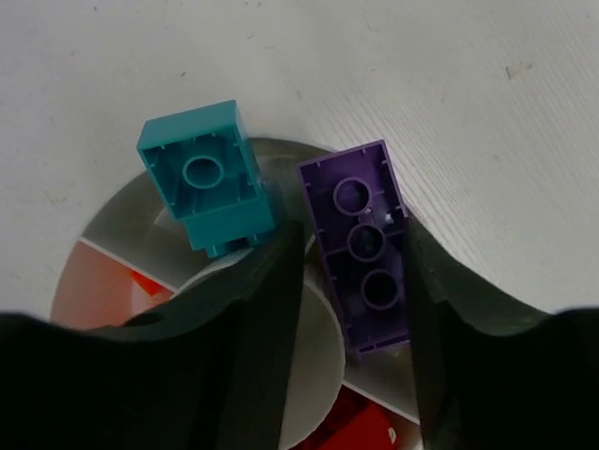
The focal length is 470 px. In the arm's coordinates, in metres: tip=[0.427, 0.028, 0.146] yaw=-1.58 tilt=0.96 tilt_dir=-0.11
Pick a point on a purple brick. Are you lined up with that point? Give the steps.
Purple brick: pixel (358, 244)
Spot straight below the gripper: (353, 230)
Gap right in the image: about 0.002 m
Gap up in the image: about -0.005 m
Image right, in the arm's axes = (cos(yaw), sin(yaw)) = (cos(-1.58), sin(-1.58)) = (-0.009, -1.000)
Image up, in the arm's axes = (-sin(yaw), cos(yaw)) = (1.000, -0.009)
Move = gap right * image right + gap up * image up = 0.002 * (-0.009, -1.000) + (-0.005) * (1.000, -0.009) = (-0.005, -0.002) m
Goal = tip + move = (0.427, 0.028) + (-0.005, -0.002) = (0.422, 0.026) m
Length of the move = sqrt((-0.005)^2 + (-0.002)^2) = 0.005 m
Lined up (within 0.02 m)? 0.005 < 0.02, so yes
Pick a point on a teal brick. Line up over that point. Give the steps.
Teal brick: pixel (208, 179)
Spot straight below the gripper: (353, 230)
Gap right in the image: about -0.047 m
Gap up in the image: about 0.017 m
Image right, in the arm's axes = (cos(yaw), sin(yaw)) = (cos(-1.58), sin(-1.58)) = (-0.009, -1.000)
Image up, in the arm's axes = (-sin(yaw), cos(yaw)) = (1.000, -0.009)
Move = gap right * image right + gap up * image up = -0.047 * (-0.009, -1.000) + 0.017 * (1.000, -0.009) = (0.017, 0.047) m
Goal = tip + move = (0.427, 0.028) + (0.017, 0.047) = (0.444, 0.075) m
Length of the move = sqrt(0.017^2 + 0.047^2) = 0.050 m
Already lined up (within 0.02 m)? 0.050 >= 0.02, so no
